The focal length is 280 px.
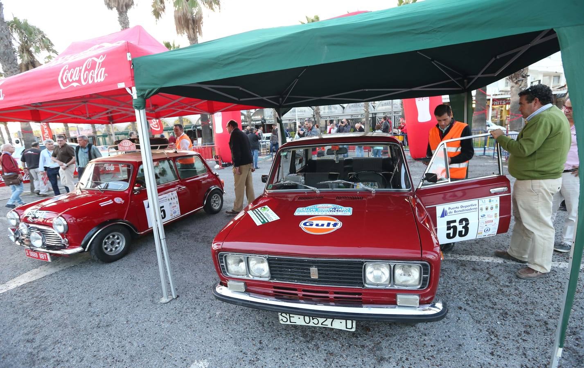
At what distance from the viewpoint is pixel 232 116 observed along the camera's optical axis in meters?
13.8

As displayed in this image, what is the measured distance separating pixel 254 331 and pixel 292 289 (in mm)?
751

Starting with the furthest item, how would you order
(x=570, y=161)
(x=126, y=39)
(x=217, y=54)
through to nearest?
1. (x=126, y=39)
2. (x=570, y=161)
3. (x=217, y=54)

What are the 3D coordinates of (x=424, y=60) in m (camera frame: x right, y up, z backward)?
(2.03, 1.89, -4.30)

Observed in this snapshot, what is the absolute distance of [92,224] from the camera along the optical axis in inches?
156

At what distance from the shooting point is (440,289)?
9.96 ft

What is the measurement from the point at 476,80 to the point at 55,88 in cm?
648

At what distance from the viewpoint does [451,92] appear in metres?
5.52

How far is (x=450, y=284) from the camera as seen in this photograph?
10.3 feet

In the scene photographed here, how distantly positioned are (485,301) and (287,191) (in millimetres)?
2310

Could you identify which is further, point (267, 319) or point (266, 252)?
point (267, 319)

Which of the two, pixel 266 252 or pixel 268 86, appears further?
pixel 268 86

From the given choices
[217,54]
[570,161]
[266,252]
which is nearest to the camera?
[266,252]

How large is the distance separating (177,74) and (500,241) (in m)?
4.90

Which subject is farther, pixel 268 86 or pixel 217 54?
pixel 268 86

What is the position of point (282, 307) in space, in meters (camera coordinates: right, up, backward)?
(-0.07, -0.95, -2.16)

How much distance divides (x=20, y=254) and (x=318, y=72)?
5.93m

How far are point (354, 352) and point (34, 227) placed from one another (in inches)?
176

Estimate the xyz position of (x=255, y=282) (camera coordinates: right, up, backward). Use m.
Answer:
(-0.29, -0.81, -2.30)

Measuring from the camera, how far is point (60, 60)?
14.8 feet

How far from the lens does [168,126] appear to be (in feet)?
123

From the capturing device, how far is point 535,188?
295cm

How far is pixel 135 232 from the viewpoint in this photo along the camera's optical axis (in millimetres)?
4555
